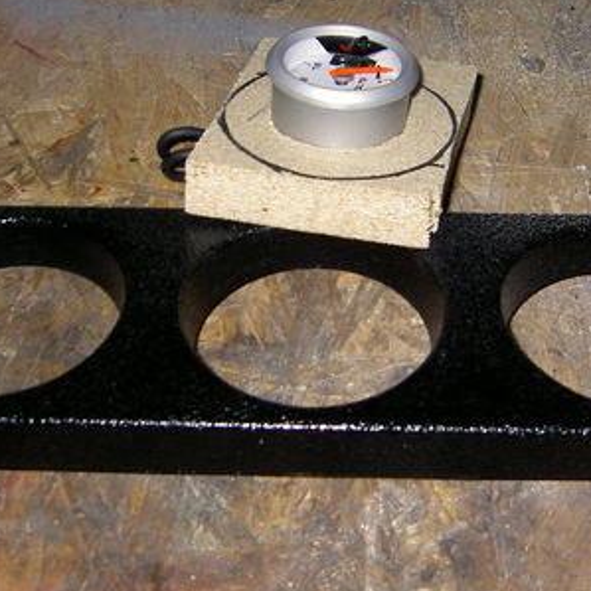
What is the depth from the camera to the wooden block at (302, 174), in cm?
50.8
